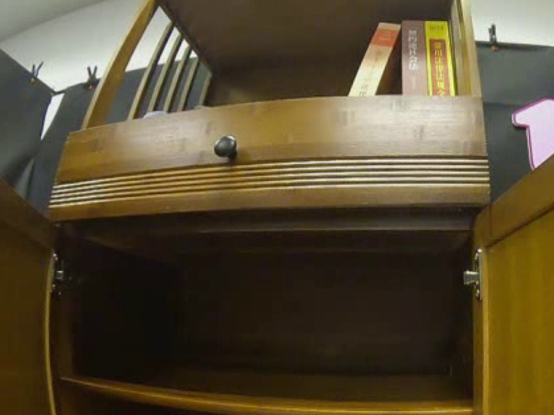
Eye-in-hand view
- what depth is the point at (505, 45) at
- 107.0 cm
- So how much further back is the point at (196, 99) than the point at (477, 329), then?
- 74.0 cm
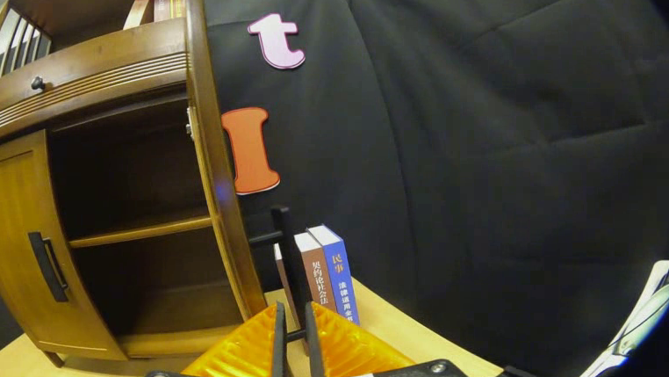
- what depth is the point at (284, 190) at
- 92.6 cm
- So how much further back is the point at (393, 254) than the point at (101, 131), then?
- 63.5 cm
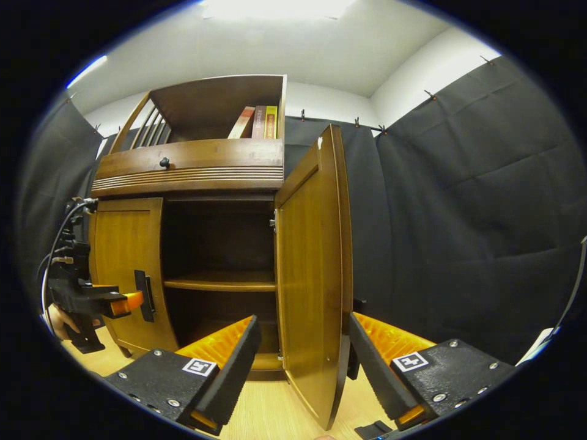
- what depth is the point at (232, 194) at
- 42.0 cm
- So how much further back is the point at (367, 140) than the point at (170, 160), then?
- 76.3 cm
